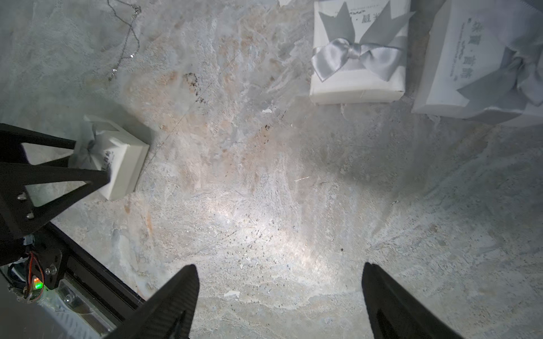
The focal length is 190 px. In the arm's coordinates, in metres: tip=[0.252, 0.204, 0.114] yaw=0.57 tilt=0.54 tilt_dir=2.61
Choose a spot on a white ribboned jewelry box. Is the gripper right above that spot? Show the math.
White ribboned jewelry box: pixel (351, 86)
Going straight down, the gripper lands at: (304, 220)
Error right in the picture ≈ 0.043 m
Error up in the picture ≈ 0.113 m
Picture right, in the arm's axes = (cos(yaw), sin(yaw)) = (cos(0.57), sin(0.57)) = (0.842, 0.540)
Picture up, in the arm's axes = (-sin(yaw), cos(yaw)) = (-0.540, 0.842)
Move = error right × picture right + error up × picture up = 0.043 × (0.842, 0.540) + 0.113 × (-0.540, 0.842) = (-0.025, 0.118) m
New position = tip + move = (0.252, 0.204) + (-0.025, 0.118) = (0.227, 0.322) m
Length of the move = √((-0.025)² + 0.118²) = 0.121 m
Lined up (within 0.02 m)? 0.121 ≥ 0.02, so no
